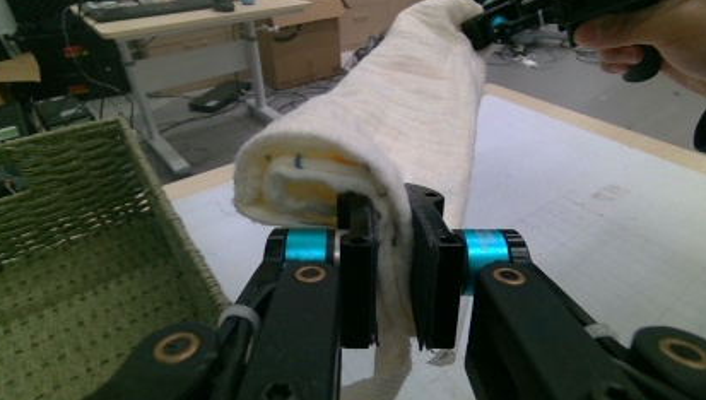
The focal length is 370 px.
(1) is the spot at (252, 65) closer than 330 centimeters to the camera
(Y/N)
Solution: Y
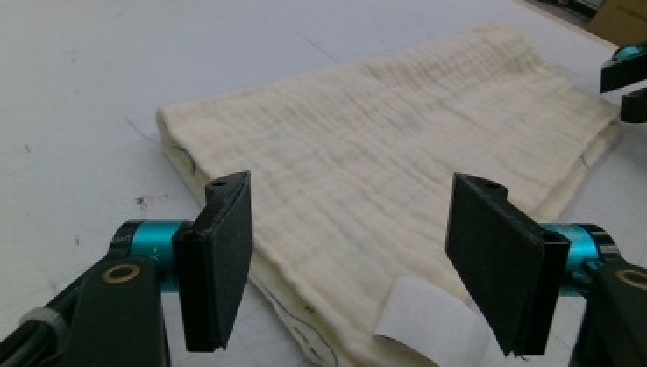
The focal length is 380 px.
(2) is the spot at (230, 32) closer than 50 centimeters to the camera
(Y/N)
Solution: Y
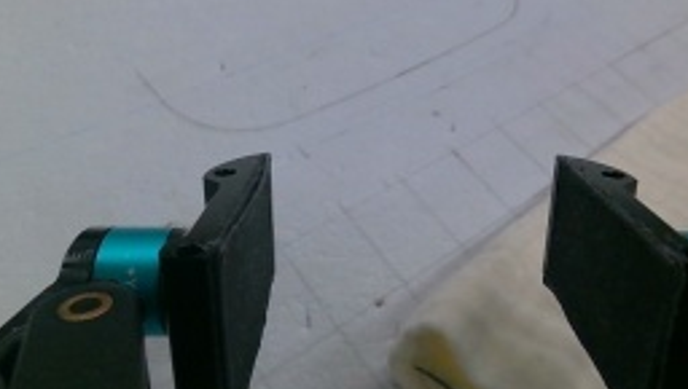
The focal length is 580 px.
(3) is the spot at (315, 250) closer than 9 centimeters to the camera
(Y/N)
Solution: N
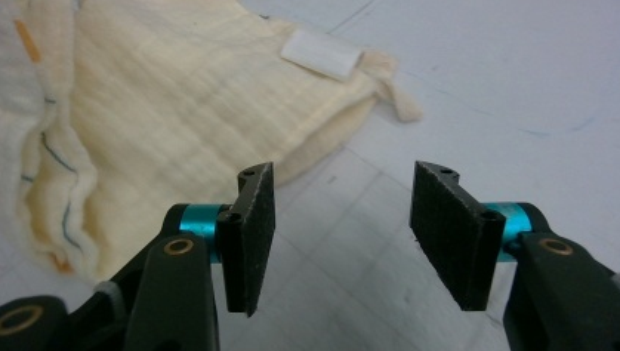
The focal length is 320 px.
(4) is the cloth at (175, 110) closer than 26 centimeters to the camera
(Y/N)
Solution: Y
